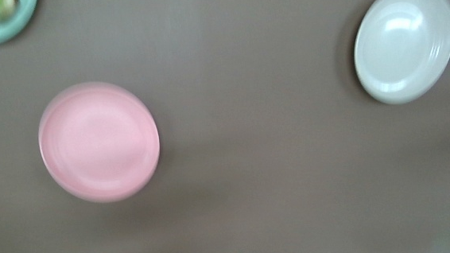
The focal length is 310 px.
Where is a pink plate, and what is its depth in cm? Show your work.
Position in the image: (98, 143)
Opposite edges: (39, 142), (158, 142)
Span in the image = 158 − 39 = 119 px
Physical span ≈ 19.9 cm
Distance from the camera = focal length × physical span / span in the image = 310 × 19.9 / 119 = 51.8 cm
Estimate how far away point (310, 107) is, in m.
0.588
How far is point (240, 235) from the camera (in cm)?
64.8
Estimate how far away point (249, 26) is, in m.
0.529
